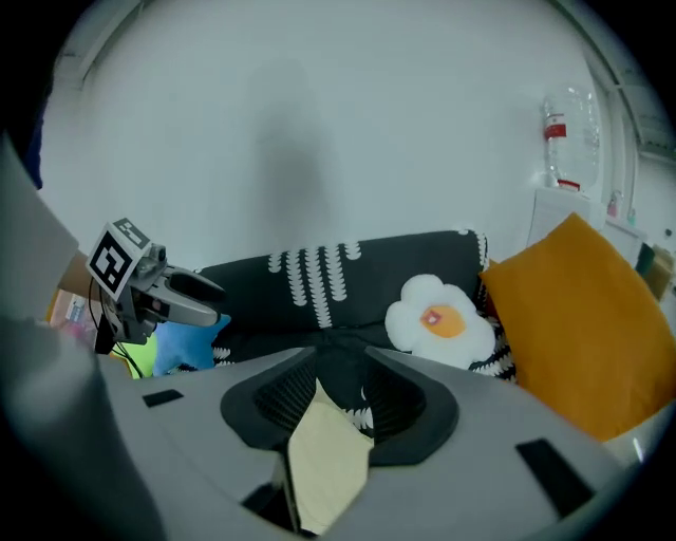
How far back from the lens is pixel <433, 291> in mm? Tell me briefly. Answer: Somewhere near 434 millimeters.
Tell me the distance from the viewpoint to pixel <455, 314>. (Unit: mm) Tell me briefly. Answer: About 401 millimeters.
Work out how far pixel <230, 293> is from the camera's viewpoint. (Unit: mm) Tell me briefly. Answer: It's about 552 millimeters away.
